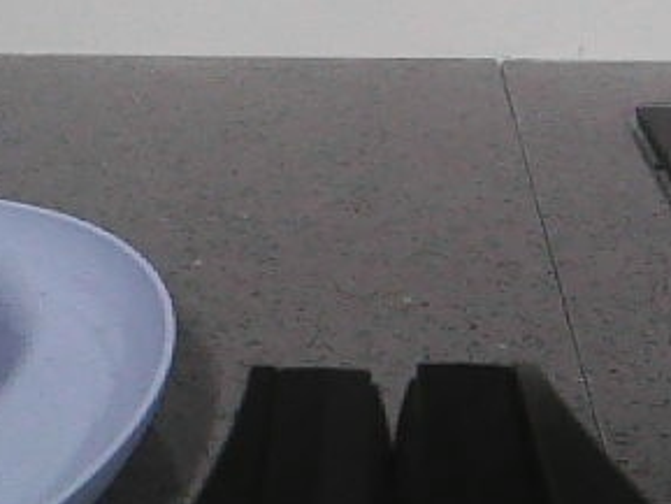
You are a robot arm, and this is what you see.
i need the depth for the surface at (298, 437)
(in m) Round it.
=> around 0.10 m
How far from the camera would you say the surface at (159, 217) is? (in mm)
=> around 460 mm
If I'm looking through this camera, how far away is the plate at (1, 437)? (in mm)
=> around 310 mm
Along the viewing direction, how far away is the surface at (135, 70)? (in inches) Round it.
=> around 25 in
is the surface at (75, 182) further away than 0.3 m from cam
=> yes
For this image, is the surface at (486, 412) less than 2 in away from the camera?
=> no
